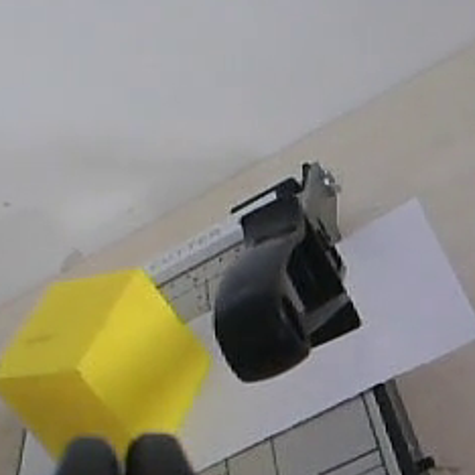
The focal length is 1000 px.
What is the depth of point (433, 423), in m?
0.402
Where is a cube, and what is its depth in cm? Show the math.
Location: (102, 362)
Edges: (31, 430), (171, 309)
Size in pixels = sqrt((171 - 31)^2 + (430 - 309)^2) = 185 px
Physical size ≈ 8.0 cm
Distance from the camera = focal length * physical size / size in pixels = 1000 * 8.0 / 185 = 43.2 cm
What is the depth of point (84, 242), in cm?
70.3
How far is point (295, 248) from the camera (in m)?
0.268
